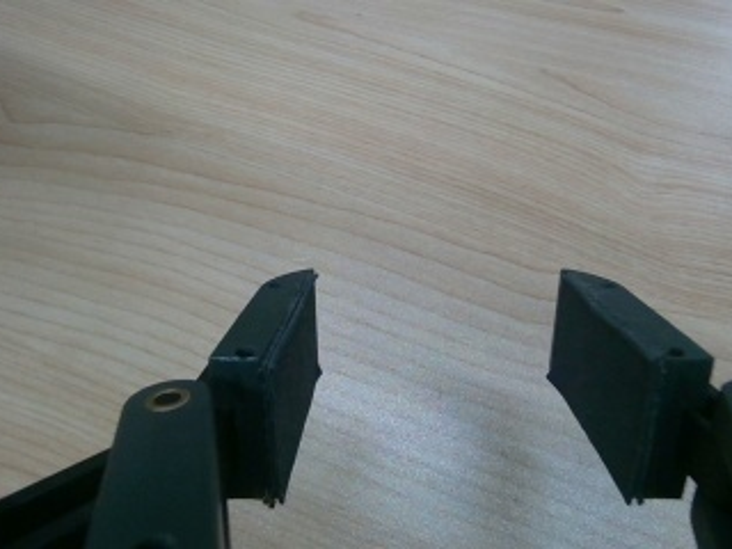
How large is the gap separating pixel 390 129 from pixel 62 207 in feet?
0.40

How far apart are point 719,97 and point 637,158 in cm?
5.3

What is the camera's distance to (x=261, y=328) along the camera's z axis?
0.08m

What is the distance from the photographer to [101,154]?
0.19 m

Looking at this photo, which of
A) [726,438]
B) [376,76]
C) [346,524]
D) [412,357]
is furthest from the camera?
[376,76]

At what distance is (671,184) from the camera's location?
0.17 m

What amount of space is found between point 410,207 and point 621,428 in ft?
0.36

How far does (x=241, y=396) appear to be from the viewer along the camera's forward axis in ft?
0.23

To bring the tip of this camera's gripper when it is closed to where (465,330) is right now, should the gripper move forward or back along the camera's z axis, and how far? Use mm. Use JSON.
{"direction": "forward", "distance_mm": 38}

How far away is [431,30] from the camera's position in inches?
8.71

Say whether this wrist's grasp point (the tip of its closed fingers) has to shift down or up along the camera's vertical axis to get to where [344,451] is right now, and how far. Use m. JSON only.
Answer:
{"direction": "down", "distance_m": 0.041}

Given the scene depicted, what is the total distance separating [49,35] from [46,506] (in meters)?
0.24

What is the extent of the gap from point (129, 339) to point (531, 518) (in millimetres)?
125

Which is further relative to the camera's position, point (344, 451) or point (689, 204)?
point (689, 204)

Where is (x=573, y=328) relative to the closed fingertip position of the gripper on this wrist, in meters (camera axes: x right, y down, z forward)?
(0.024, 0.004, -0.019)

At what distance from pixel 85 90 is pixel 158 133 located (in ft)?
0.15

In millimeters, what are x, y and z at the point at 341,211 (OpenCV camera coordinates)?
(-8, -22, 174)

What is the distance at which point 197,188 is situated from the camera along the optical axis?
184 mm

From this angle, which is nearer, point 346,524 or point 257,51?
point 346,524

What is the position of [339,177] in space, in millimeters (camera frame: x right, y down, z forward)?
(-9, -35, 182)

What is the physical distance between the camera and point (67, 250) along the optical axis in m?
0.17

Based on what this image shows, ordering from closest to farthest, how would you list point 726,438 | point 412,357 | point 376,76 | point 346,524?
point 726,438, point 346,524, point 412,357, point 376,76

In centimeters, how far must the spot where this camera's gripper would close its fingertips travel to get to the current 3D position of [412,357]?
3.9

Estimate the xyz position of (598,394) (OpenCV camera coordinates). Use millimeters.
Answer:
(40, 21, 83)

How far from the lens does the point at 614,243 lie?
0.16 m

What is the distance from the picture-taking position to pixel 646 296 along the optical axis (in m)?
0.15

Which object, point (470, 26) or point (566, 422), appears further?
point (470, 26)
